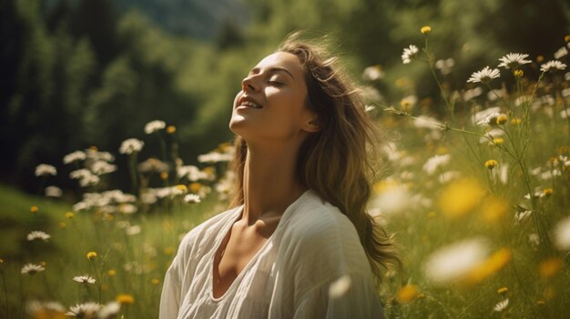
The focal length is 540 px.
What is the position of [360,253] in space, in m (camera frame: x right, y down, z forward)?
(0.25, 0.31, 1.81)

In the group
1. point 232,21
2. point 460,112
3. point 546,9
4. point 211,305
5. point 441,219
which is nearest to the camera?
point 211,305

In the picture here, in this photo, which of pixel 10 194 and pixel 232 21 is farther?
pixel 232 21

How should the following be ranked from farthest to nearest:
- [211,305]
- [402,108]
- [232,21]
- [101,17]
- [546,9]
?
[232,21], [101,17], [546,9], [402,108], [211,305]

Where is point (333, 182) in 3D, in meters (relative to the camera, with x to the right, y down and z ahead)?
(0.20, 0.09, 2.19)

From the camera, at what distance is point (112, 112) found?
23.4m

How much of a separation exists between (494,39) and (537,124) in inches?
83.2

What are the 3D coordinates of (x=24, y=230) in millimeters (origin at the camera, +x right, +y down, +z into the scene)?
(-1465, 399, 3039)

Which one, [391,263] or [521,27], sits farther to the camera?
[521,27]

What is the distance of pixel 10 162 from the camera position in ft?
47.2

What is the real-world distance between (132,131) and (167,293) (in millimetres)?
22351

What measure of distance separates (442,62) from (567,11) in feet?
3.16

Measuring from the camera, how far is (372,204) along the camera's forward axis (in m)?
3.51

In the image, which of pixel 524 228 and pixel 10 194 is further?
pixel 10 194

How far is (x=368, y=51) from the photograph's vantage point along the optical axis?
11.9 metres

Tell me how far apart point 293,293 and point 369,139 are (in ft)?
2.79

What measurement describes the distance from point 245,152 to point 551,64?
1.41 meters

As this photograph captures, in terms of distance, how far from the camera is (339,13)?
13.4 metres

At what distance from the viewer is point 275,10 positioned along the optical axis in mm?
18203

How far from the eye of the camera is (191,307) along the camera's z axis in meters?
2.09

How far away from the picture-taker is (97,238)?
361 cm

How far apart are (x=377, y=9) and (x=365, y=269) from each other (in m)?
10.9

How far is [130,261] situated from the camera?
11.2ft
